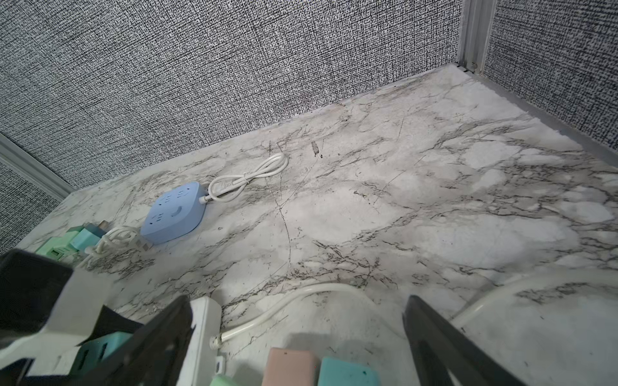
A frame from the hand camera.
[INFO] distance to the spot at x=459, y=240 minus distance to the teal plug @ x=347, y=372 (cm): 5.5
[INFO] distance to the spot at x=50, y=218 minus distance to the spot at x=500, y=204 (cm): 40.5
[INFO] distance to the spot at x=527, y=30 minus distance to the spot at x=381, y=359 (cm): 16.6
